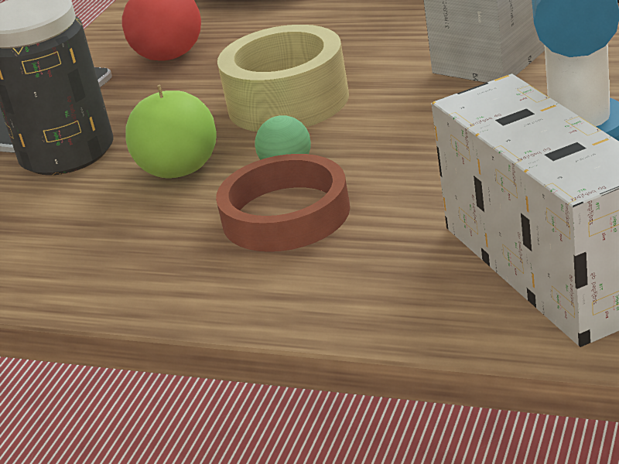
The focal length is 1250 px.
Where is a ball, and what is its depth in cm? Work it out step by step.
Location: (282, 138)
Endpoints: (255, 139), (308, 132)
Span in pixels = √((308 - 255)² + (139 - 132)²) = 53 px
Physical span ≈ 4.0 cm
Depth = focal length × physical span / span in pixels = 1250 × 4.0 / 53 = 94.3 cm
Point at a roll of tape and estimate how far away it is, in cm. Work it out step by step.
Location: (285, 89)
Endpoints: (223, 87), (344, 68)
Span in pixels = √((344 - 223)² + (87 - 68)²) = 122 px
Physical span ≈ 10.1 cm
Depth = focal length × physical span / span in pixels = 1250 × 10.1 / 122 = 103.5 cm
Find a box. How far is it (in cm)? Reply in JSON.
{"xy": [535, 199], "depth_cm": 71.8}
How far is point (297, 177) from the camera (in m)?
0.934
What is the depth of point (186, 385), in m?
1.954
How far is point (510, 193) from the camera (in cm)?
74.5
